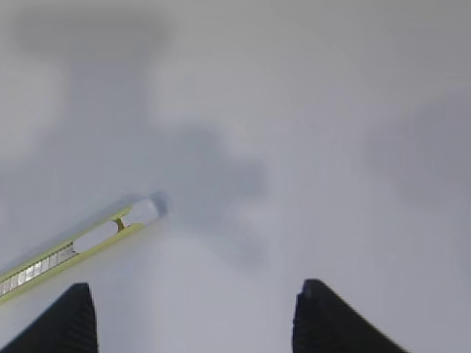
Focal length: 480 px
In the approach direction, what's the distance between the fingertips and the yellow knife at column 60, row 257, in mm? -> 140 millimetres
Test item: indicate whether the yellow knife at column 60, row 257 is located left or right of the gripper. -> Left
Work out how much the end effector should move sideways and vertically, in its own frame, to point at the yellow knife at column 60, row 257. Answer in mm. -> Left 74 millimetres, then down 75 millimetres
